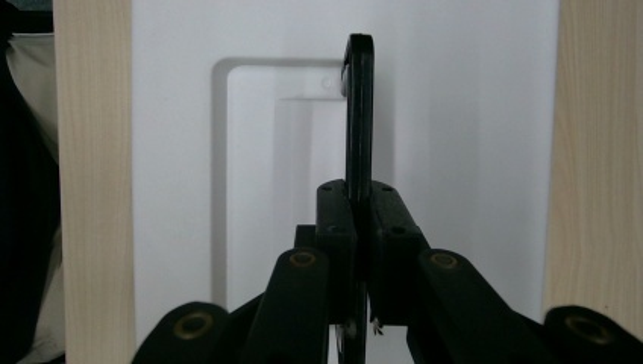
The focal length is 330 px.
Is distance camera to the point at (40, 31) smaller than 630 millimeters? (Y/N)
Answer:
Y
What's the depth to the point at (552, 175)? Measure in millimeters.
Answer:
Looks like 347 millimeters.
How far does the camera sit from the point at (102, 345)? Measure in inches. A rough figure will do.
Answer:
I'd say 12 inches.
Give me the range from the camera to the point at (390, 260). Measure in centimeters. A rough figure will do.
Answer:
Roughly 8 centimeters.
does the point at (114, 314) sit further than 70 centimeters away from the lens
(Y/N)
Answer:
N
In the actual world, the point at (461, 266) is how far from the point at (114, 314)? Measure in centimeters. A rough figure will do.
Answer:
It comes to 34 centimeters.
